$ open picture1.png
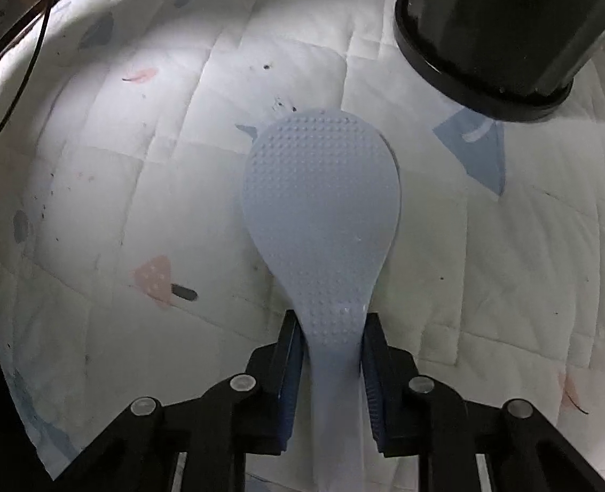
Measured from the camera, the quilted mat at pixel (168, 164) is 141 millimeters away.
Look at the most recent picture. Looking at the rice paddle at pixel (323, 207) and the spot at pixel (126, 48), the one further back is the spot at pixel (126, 48).
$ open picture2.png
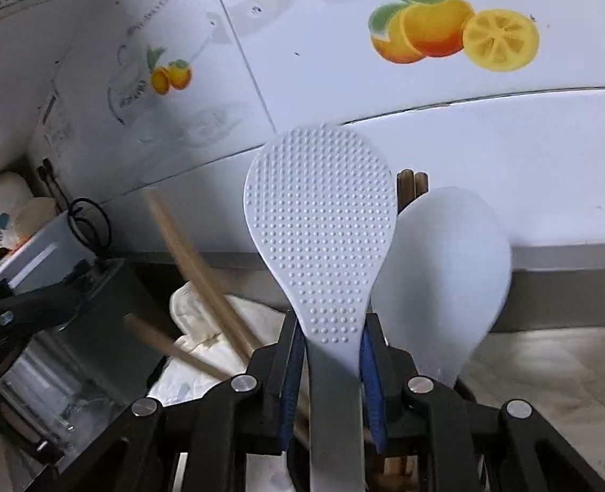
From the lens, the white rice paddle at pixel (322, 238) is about 118 millimeters away.
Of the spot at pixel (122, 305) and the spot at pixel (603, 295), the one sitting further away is the spot at pixel (122, 305).
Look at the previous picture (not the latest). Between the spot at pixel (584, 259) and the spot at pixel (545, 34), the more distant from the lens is the spot at pixel (584, 259).
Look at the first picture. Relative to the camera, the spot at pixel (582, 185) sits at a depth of 116 millimeters.
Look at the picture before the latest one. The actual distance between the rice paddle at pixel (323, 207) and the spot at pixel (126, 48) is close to 172 millimeters.
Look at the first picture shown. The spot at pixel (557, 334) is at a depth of 108 millimeters.
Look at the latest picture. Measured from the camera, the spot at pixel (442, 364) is 140 millimeters away.
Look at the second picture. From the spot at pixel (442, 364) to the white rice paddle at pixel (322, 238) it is 87 millimeters.
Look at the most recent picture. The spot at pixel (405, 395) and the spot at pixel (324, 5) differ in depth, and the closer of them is the spot at pixel (405, 395).
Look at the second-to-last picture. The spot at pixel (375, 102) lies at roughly 135 millimeters from the camera.
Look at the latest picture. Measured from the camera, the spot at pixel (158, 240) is 471 millimeters away.
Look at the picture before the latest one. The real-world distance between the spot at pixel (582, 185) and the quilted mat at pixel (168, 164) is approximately 203 millimeters.
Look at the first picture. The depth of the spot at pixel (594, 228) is 112 millimeters.
